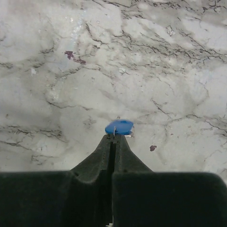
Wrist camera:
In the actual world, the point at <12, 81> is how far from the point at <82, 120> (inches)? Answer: 3.6 inches
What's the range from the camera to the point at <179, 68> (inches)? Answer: 8.4 inches
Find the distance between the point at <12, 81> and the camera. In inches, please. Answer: 8.7 inches
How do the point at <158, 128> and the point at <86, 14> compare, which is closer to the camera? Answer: the point at <86, 14>
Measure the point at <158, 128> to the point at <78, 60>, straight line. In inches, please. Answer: 5.0 inches
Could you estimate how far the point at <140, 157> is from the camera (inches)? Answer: 9.6 inches
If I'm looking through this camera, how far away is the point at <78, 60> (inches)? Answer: 8.4 inches
